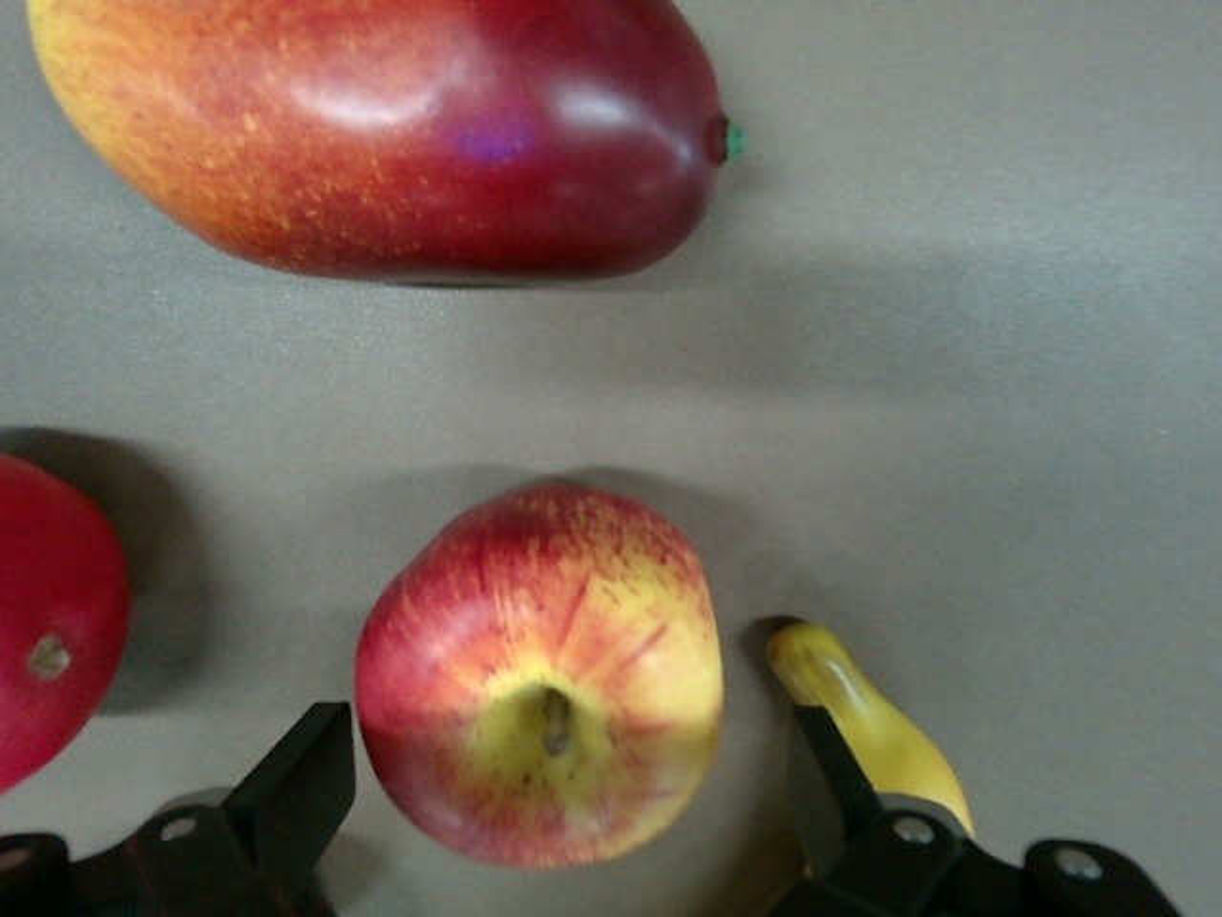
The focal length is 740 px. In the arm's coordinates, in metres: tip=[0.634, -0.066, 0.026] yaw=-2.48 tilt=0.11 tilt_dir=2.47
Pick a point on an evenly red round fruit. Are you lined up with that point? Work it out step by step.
Evenly red round fruit: pixel (46, 621)
Going straight down, the gripper lands at: (570, 746)
Gap right in the picture ≈ -0.099 m
Gap up in the picture ≈ 0.039 m
Picture right, in the arm's axes = (cos(yaw), sin(yaw)) = (cos(-2.48), sin(-2.48)) = (-0.789, -0.614)
Picture up, in the arm's axes = (-sin(yaw), cos(yaw)) = (0.614, -0.789)
Move = gap right * picture right + gap up * picture up = -0.099 * (-0.789, -0.614) + 0.039 * (0.614, -0.789) = (0.102, 0.030) m
Goal = tip + move = (0.634, -0.066) + (0.102, 0.030) = (0.736, -0.036) m
Distance to move = sqrt(0.102^2 + 0.030^2) = 0.106 m
Lined up (within 0.02 m)? 0.106 >= 0.02, so no
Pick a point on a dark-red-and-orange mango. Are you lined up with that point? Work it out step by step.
Dark-red-and-orange mango: pixel (380, 125)
Going straight down, the gripper lands at: (570, 746)
Gap right in the picture ≈ -0.024 m
Gap up in the picture ≈ 0.122 m
Picture right, in the arm's axes = (cos(yaw), sin(yaw)) = (cos(-2.48), sin(-2.48)) = (-0.789, -0.614)
Picture up, in the arm's axes = (-sin(yaw), cos(yaw)) = (0.614, -0.789)
Move = gap right * picture right + gap up * picture up = -0.024 * (-0.789, -0.614) + 0.122 * (0.614, -0.789) = (0.094, -0.082) m
Goal = tip + move = (0.634, -0.066) + (0.094, -0.082) = (0.728, -0.148) m
Distance to move = sqrt(0.094^2 + (-0.082)^2) = 0.125 m
Lined up (within 0.02 m)? 0.125 >= 0.02, so no
